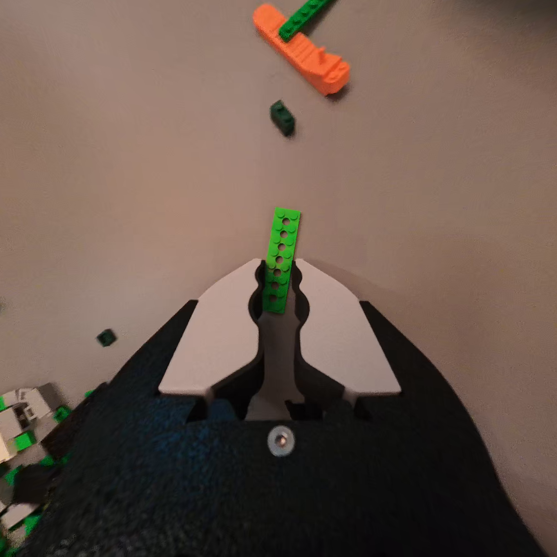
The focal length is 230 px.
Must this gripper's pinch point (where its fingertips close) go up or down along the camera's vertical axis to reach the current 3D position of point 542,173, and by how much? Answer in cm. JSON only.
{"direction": "up", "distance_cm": 5.8}

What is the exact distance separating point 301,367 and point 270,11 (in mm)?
209

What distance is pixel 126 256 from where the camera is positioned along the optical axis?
0.483ft

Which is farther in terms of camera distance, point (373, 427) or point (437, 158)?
point (437, 158)

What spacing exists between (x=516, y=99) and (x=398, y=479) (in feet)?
0.745

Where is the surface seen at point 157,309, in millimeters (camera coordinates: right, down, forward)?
(-76, 20, 146)

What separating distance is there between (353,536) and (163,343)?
0.216 ft

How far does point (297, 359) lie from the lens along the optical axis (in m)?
0.074

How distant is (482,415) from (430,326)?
0.062 metres

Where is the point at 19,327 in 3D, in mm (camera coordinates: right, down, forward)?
(-161, 31, 145)

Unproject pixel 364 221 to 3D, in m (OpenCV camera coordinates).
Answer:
(0.054, -0.036, 0.148)

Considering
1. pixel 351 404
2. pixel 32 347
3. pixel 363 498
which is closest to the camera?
pixel 363 498

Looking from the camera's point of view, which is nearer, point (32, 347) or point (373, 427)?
point (373, 427)

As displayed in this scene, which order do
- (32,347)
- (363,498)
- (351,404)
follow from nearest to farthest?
1. (363,498)
2. (351,404)
3. (32,347)

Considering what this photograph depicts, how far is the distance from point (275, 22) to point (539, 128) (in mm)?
180

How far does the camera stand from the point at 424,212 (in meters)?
0.148

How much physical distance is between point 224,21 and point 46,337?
231 mm

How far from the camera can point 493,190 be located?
0.148m

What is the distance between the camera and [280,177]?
0.490 feet

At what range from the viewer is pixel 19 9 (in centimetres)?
15.2

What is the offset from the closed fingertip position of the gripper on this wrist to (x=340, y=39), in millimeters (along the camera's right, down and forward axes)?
(40, -146, 8)

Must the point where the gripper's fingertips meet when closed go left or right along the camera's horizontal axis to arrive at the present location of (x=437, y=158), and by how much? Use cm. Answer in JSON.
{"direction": "right", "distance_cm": 10.1}

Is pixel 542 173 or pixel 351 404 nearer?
pixel 351 404

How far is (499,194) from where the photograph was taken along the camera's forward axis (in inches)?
5.83

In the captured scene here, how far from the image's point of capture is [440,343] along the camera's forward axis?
0.145 metres

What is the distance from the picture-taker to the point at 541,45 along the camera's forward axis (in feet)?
0.495

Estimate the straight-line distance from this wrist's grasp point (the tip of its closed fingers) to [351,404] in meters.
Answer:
0.094
